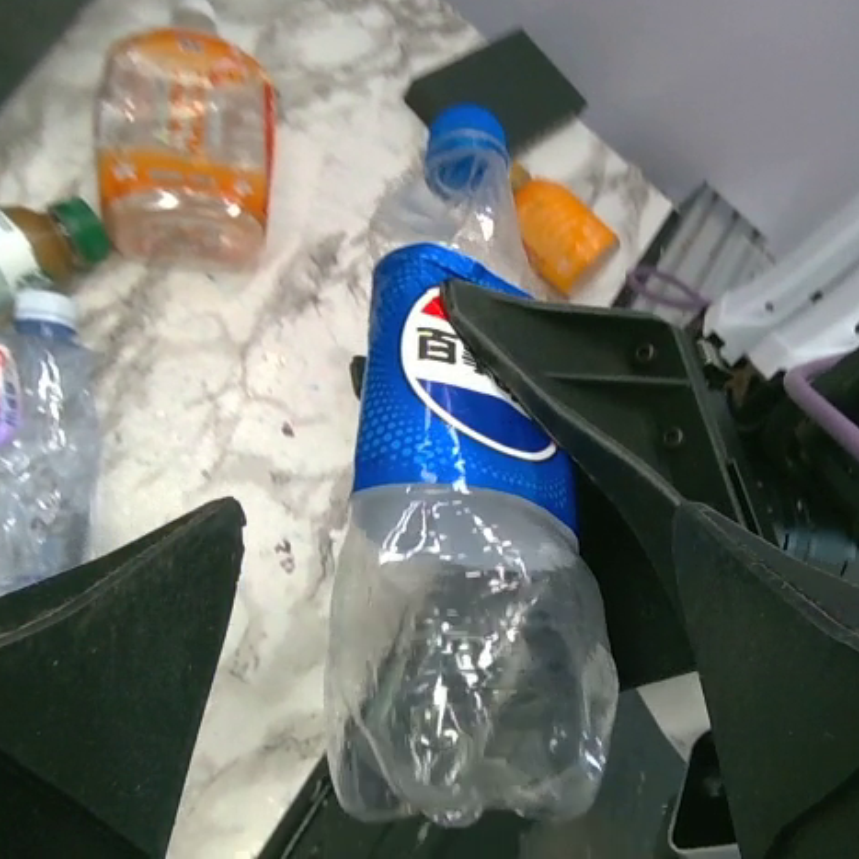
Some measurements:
Holding the gripper still, which way must the orange juice bottle located at (186,103) be shifted, right or left as the camera sees it, to end up at the gripper?
right
If the orange juice bottle located at (186,103) were reflected across the gripper in the camera view, which side of the gripper would it end up on, left or right?
right
